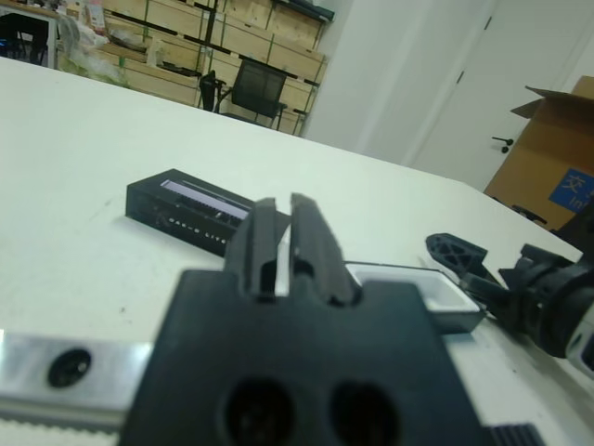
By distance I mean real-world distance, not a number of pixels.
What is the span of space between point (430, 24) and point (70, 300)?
3297 millimetres

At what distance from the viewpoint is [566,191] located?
1.76 metres

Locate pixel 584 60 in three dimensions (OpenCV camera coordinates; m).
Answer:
(2.090, -1.127, 1.754)

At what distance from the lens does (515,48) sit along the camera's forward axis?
222.1 centimetres

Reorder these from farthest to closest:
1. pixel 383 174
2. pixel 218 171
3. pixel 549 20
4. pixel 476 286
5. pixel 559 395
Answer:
1. pixel 549 20
2. pixel 383 174
3. pixel 218 171
4. pixel 476 286
5. pixel 559 395

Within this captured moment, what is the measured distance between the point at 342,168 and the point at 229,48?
2.63 m

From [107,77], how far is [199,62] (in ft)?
3.67

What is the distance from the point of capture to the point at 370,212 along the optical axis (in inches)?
14.54

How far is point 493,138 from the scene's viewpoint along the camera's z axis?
91.63 inches

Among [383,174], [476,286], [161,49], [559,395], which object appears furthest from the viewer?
[161,49]

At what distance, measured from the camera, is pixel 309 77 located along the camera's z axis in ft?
8.87

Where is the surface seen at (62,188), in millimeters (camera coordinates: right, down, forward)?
(-160, -27, 200)

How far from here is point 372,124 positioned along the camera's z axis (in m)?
2.83

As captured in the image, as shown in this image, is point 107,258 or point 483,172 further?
point 483,172

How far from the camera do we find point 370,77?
2611 millimetres

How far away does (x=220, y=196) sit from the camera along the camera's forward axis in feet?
0.69

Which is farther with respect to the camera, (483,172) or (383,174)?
(483,172)

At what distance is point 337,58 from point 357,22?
31.3 centimetres

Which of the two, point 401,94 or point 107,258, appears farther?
point 401,94

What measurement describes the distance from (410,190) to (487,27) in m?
3.07

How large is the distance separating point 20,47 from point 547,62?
4.17 meters

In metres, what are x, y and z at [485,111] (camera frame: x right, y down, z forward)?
(1.818, -0.998, 2.410)

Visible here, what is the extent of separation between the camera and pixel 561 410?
16.2cm
